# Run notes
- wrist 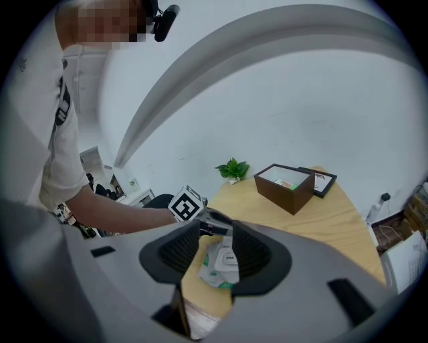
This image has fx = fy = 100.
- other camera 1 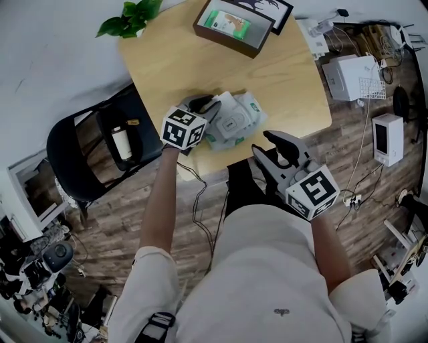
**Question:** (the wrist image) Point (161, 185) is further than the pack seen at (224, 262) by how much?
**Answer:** roughly 99.5 cm

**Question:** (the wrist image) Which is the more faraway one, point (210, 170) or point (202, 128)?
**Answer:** point (210, 170)

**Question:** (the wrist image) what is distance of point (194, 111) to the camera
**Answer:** roughly 59.0 cm

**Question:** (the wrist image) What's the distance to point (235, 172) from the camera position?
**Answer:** roughly 60.3 cm

